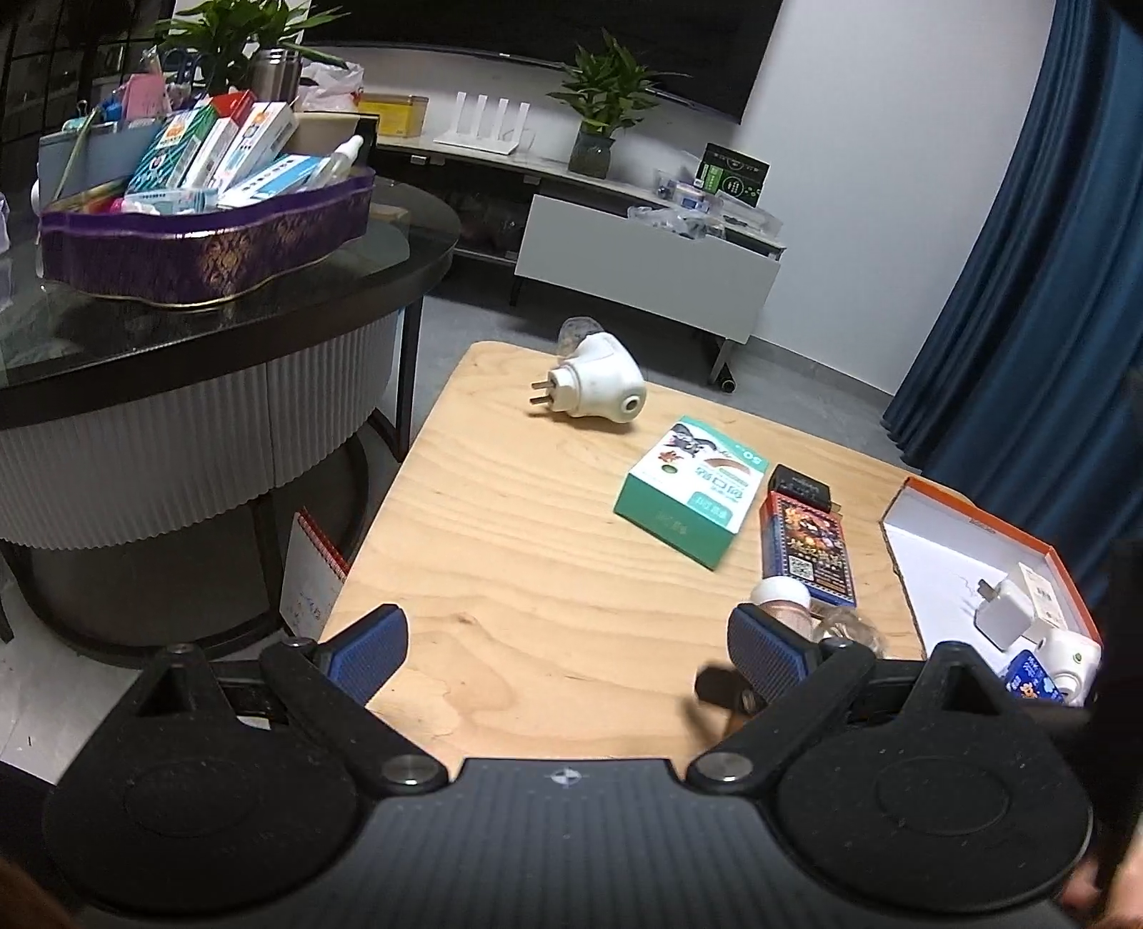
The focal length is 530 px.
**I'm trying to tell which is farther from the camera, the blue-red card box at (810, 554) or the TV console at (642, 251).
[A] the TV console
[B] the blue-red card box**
A

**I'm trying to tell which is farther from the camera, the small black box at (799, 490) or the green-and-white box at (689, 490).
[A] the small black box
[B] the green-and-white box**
A

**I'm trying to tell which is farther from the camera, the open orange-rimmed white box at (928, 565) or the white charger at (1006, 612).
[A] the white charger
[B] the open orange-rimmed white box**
B

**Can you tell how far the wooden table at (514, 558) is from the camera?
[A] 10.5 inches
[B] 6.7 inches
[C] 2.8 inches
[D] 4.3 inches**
A

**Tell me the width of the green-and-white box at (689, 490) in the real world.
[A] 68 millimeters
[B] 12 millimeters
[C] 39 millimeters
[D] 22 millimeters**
A

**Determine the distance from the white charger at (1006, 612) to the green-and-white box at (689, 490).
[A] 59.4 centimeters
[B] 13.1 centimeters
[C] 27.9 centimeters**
C

